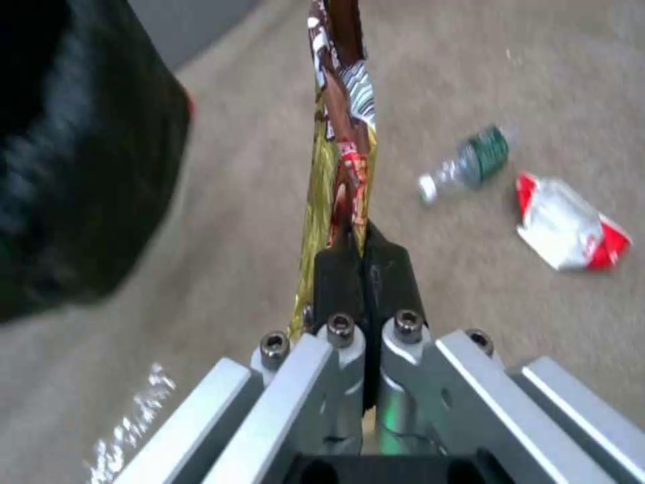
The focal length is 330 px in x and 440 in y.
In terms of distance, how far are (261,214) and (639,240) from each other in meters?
0.603

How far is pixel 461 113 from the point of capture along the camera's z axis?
2.133ft

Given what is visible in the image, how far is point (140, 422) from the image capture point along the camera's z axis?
0.452 m

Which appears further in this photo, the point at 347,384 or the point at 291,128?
the point at 291,128

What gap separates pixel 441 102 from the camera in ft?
2.197

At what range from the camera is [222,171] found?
64.8cm

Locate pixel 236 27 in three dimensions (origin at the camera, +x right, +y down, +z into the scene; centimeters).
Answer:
(-23.6, -44.0, 88.3)

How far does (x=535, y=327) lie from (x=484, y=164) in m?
0.205

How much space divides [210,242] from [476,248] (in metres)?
0.446

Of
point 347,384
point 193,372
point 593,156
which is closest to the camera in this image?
point 347,384

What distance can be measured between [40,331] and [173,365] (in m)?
0.248

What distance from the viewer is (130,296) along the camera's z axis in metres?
0.544

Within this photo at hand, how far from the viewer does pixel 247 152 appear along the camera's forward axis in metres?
0.665

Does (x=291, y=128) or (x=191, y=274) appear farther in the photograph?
(x=291, y=128)

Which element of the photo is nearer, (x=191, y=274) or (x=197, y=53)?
(x=191, y=274)

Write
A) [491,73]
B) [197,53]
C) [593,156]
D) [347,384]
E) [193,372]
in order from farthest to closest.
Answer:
[197,53] → [491,73] → [593,156] → [193,372] → [347,384]

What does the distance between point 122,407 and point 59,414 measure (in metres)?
0.096

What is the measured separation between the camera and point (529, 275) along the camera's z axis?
487mm

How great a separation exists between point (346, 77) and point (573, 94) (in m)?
0.733

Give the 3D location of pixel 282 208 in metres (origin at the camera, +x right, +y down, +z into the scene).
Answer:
(-0.074, -0.047, 0.591)

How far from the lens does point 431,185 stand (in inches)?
21.12

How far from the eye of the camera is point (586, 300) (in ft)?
1.516

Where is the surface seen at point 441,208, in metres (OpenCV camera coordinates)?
(0.201, -0.044, 0.556)
